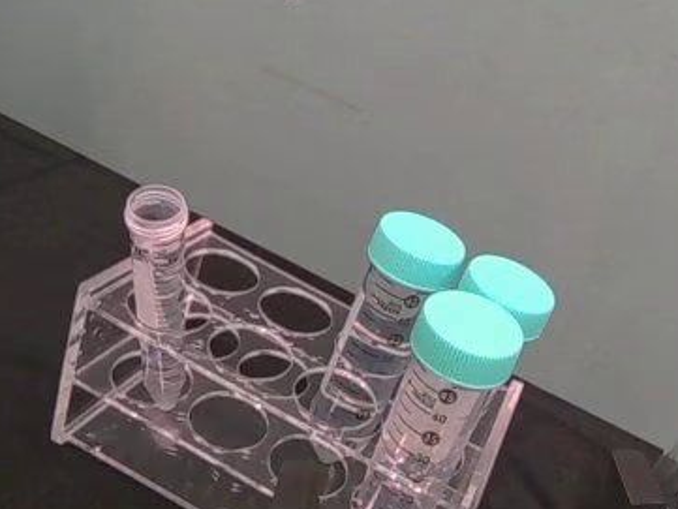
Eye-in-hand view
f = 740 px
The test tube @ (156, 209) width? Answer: The test tube @ (156, 209) is approximately 1.6 centimetres in width.
